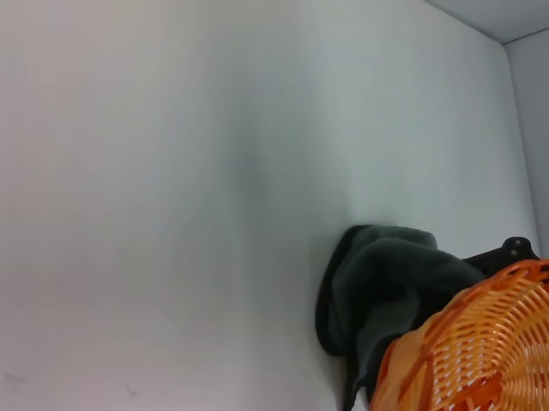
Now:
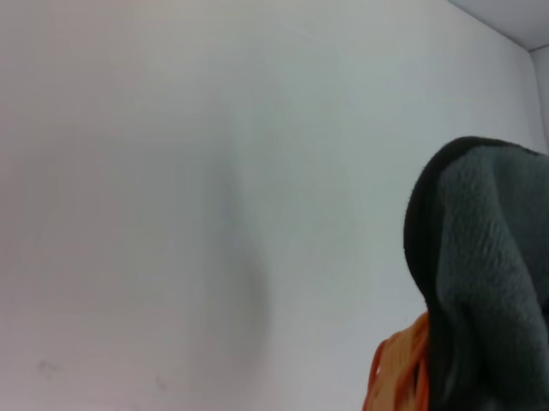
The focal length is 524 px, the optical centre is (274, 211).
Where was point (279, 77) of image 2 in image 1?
[246, 81]
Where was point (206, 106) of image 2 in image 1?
[171, 113]
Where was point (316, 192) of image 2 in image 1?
[286, 193]
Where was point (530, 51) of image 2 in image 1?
[504, 44]
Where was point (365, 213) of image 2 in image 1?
[338, 212]
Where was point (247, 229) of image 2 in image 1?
[217, 234]
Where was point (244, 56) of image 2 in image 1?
[209, 62]
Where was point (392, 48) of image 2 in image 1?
[362, 47]
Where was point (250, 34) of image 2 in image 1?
[215, 39]
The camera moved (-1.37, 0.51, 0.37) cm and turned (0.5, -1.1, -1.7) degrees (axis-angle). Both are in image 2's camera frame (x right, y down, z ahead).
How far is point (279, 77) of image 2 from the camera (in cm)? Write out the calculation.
Match in image 1: (246, 81)
Lens distortion: small
Corrected for the turn = (246, 81) rotated by (-0.5, 1.1, 1.7) degrees = (260, 85)
Shift in x = 260 - 279 = -19 px
Pixels from centre = 260 - 274 = -14 px
Depth = (focal length * move right - pixels from centre * move ahead) / shift = (524 * (-1.37) - (-14) * 0.37) / (-19) = (-717.88 - (-5.18)) / (-19) = -712.7 / (-19) = 37.5 cm
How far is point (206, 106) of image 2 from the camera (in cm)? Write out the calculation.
Match in image 1: (171, 113)
Lens distortion: small
Corrected for the turn = (171, 113) rotated by (-0.5, 1.1, 1.7) degrees = (184, 115)
Shift in x = 184 - 206 = -22 px
Pixels from centre = 184 - 274 = -90 px
Depth = (focal length * move right - pixels from centre * move ahead) / shift = (524 * (-1.37) - (-90) * 0.37) / (-22) = (-717.88 - (-33.3)) / (-22) = -684.58 / (-22) = 31.1 cm
